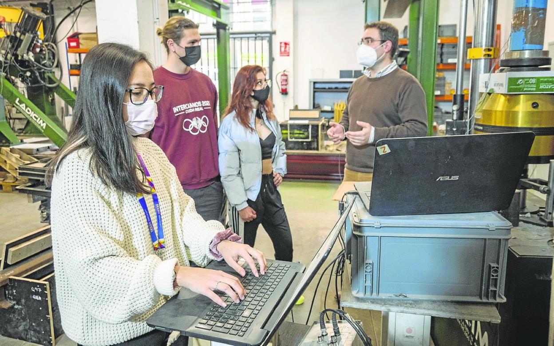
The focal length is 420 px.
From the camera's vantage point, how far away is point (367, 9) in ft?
13.5

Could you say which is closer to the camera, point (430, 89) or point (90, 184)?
point (90, 184)

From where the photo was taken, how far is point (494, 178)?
44.0 inches

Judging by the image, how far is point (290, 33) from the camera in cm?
738

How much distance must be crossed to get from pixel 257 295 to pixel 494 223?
63 centimetres

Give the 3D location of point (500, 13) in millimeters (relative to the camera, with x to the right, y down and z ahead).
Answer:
(3422, -2448, 6434)

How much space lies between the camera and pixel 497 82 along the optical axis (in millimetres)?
1720

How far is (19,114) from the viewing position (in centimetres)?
736

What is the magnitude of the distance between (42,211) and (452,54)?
5.90 metres

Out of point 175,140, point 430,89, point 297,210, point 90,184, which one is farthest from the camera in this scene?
point 297,210

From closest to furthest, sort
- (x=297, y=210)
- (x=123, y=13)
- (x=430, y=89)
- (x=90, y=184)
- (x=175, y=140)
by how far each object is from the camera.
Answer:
(x=90, y=184) < (x=175, y=140) < (x=123, y=13) < (x=430, y=89) < (x=297, y=210)

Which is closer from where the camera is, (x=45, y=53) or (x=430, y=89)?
(x=430, y=89)

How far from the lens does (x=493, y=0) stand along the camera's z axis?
8.13ft

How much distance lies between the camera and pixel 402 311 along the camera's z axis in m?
1.13

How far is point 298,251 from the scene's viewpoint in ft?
11.0

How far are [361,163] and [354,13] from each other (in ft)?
18.8

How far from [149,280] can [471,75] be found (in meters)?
2.55

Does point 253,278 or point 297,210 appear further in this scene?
point 297,210

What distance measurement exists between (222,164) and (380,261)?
1.29 metres

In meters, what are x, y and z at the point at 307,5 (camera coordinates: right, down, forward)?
(0.54, -2.95, 7.39)

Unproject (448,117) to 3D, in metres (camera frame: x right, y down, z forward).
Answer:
(2.77, -0.90, 6.79)

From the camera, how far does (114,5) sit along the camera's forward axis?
2623 mm

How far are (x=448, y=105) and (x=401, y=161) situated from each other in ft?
21.4
